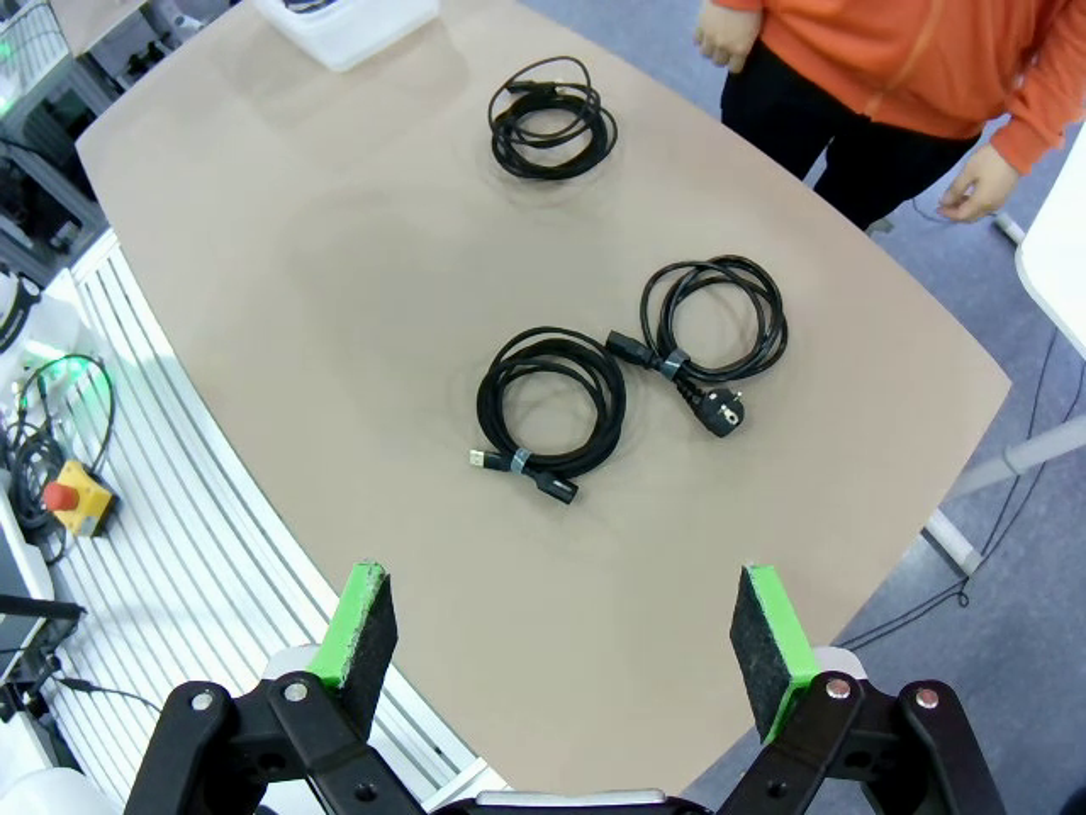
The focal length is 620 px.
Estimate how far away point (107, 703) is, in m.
0.62
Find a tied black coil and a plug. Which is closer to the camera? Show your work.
Tied black coil: at (579, 101), depth ~ 61.6 cm
Plug: at (718, 411), depth ~ 47.9 cm
Depths: 47.9 < 61.6
Answer: plug
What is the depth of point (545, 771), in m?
0.45
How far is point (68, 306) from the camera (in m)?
0.77
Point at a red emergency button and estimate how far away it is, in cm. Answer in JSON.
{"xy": [61, 500], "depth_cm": 61.1}
